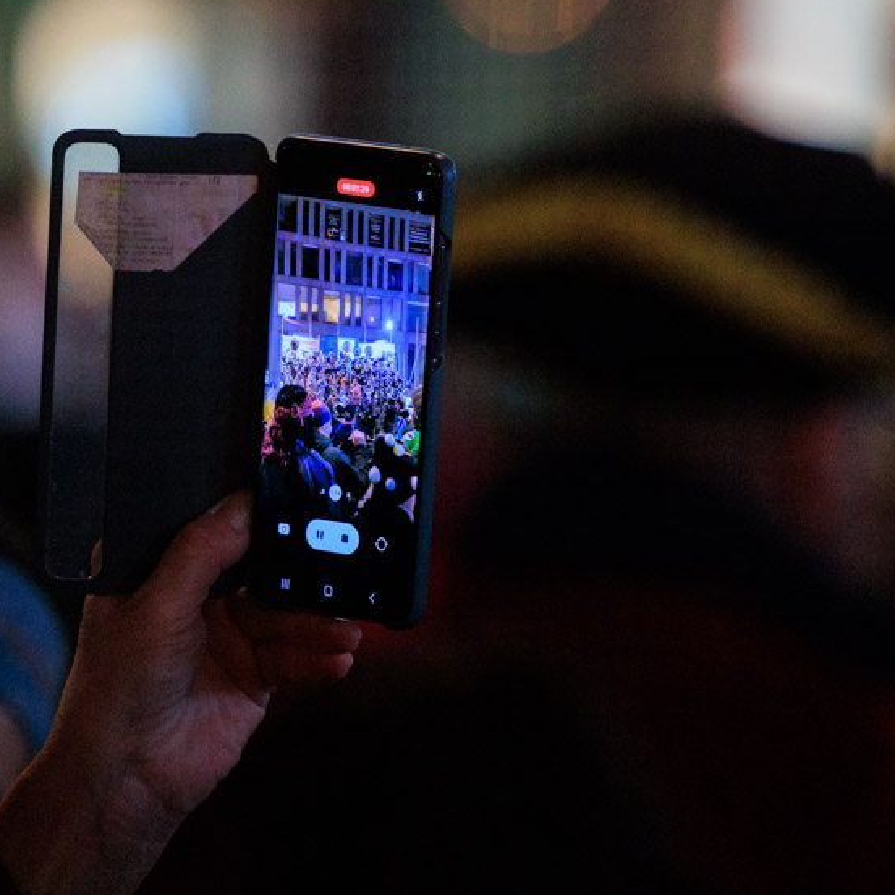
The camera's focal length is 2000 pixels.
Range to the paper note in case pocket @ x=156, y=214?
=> 69.0 cm
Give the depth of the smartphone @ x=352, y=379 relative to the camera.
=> 67.7 cm
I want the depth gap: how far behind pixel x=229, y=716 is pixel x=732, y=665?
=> 18.7 cm
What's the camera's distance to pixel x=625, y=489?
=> 98.5 cm
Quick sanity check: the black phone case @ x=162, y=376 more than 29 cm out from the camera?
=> yep
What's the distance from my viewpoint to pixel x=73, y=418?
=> 70.7 cm
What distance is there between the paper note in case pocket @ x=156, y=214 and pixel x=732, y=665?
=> 37.9 cm
